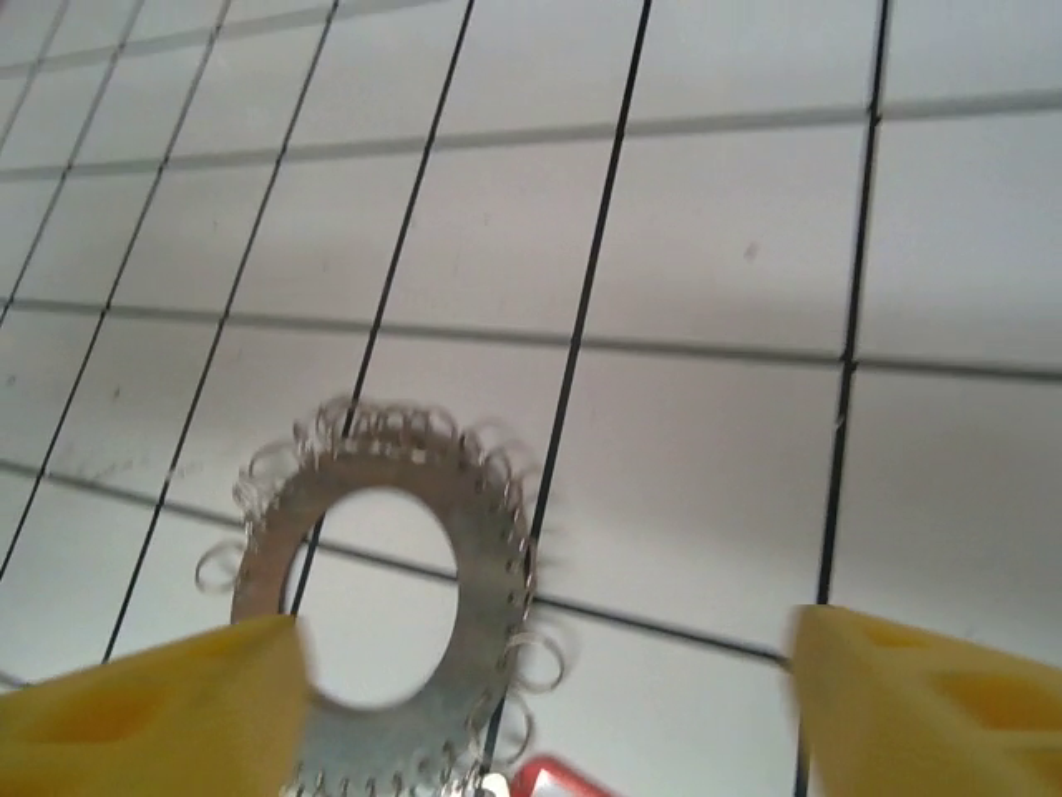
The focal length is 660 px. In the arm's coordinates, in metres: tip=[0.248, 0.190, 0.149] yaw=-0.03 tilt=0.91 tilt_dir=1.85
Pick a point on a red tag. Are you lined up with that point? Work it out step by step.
Red tag: at (536, 771)
Going straight down, the gripper lands at: (701, 657)
Offset right in the picture: about -0.059 m
Offset up in the picture: about -0.035 m
Picture right, in the arm's axes = (cos(yaw), sin(yaw)) = (cos(-0.03), sin(-0.03)) = (1.000, -0.030)
Picture up, in the arm's axes = (-sin(yaw), cos(yaw)) = (0.030, 1.000)
Move = offset right * picture right + offset up * picture up = -0.059 * (1.000, -0.030) + (-0.035) * (0.030, 1.000) = (-0.060, -0.033) m
Goal = tip + move = (0.248, 0.190) + (-0.060, -0.033) = (0.188, 0.157) m
Length of the move = sqrt((-0.060)^2 + (-0.033)^2) = 0.068 m
Lined up (within 0.02 m)? 0.068 >= 0.02, so no
